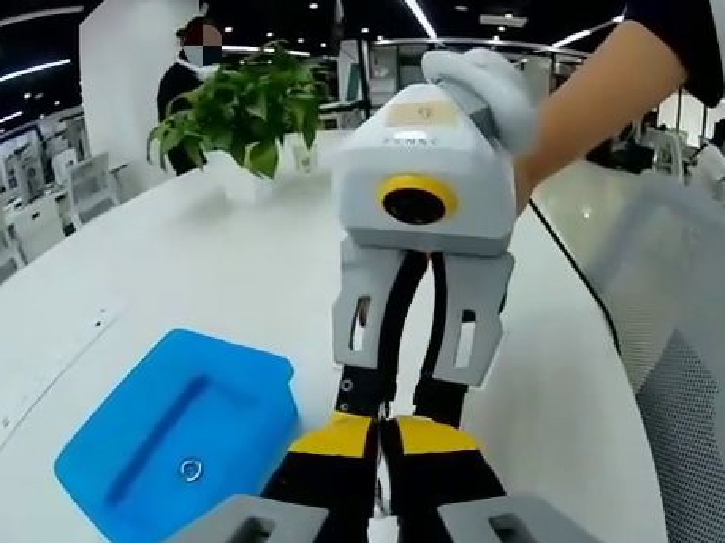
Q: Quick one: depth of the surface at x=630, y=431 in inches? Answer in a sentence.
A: Its depth is about 6.7 inches.
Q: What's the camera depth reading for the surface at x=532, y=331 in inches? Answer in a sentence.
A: I'd say 11.2 inches.
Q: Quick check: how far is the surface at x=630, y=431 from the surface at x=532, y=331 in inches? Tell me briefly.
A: 5.5 inches or so.
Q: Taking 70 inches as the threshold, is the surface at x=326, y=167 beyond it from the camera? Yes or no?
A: no
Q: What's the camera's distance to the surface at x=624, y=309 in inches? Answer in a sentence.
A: The depth is 11.8 inches.
